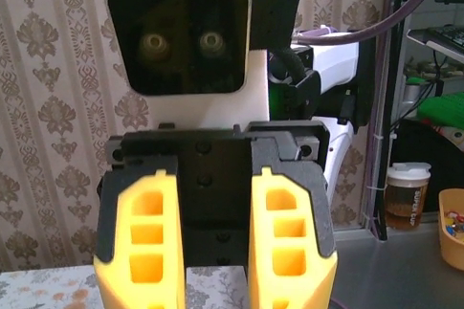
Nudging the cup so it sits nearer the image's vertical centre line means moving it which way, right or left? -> Left.
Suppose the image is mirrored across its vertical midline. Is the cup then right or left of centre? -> Left.
